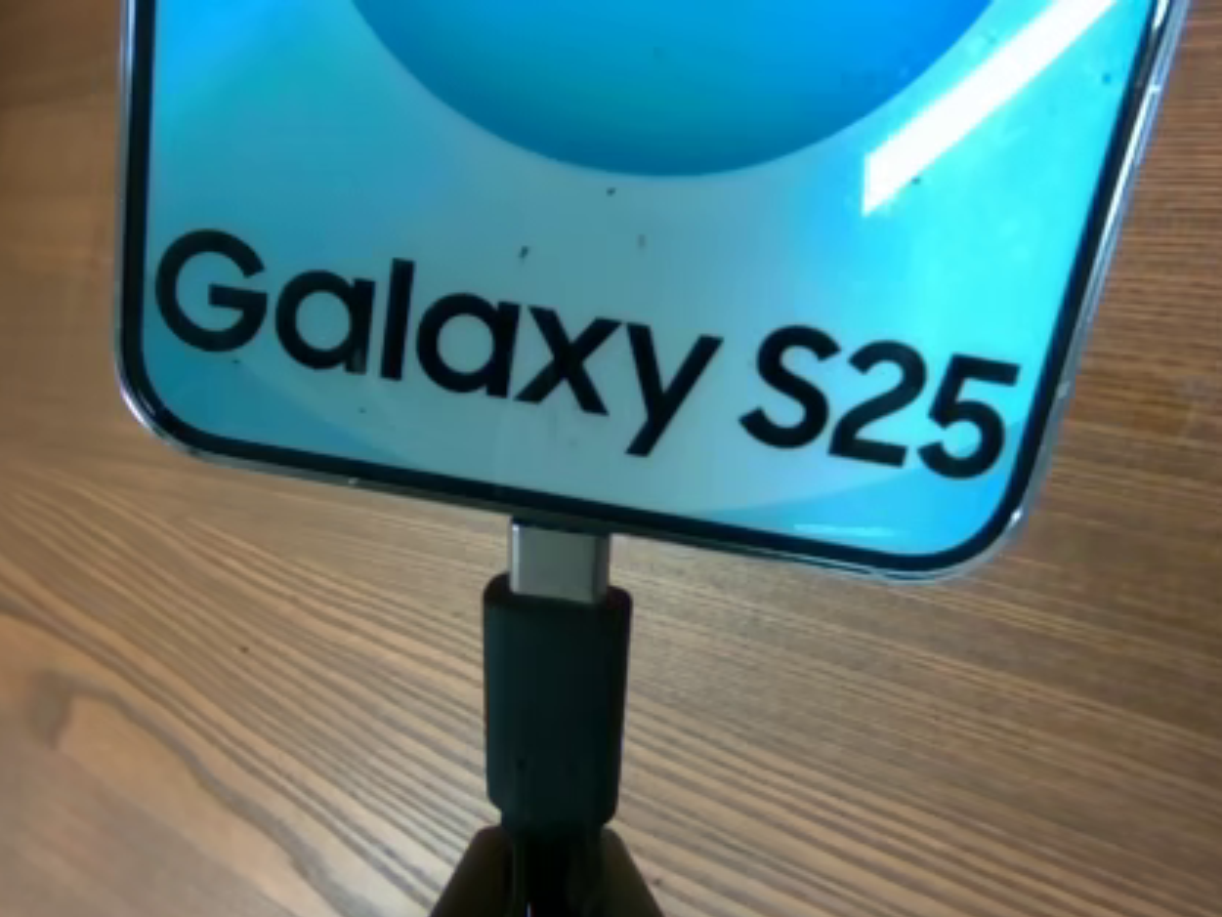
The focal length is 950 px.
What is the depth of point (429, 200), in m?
0.07
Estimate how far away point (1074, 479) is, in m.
0.27
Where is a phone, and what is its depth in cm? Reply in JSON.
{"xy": [608, 265], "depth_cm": 6.6}
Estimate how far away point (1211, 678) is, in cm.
24.7
